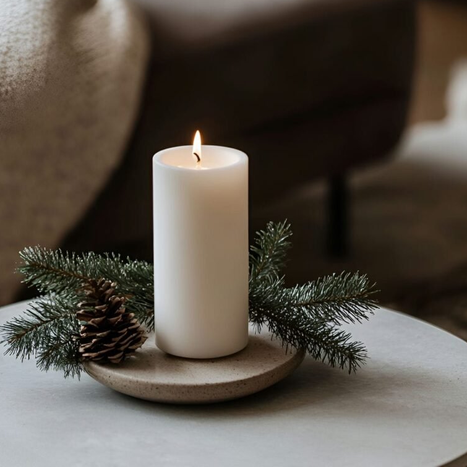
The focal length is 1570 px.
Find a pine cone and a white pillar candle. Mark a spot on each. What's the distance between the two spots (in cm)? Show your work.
Pine cone: at (106, 325), depth ≈ 116.0 cm
White pillar candle: at (201, 250), depth ≈ 114.6 cm
Gap across the image ≈ 9.0 cm
Depth gap = 116.0 - 114.6 = 1.4 cm
Total distance = √(gap across the image² + depth gap²) = √(9.0² + 1.4²) = 9.1 cm
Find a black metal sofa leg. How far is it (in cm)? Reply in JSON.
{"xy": [337, 218], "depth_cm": 247.2}
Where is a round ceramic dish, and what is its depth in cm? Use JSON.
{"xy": [198, 372], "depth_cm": 114.7}
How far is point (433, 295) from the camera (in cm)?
220.5
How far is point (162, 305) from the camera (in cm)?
117.0
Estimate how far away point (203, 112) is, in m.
2.047
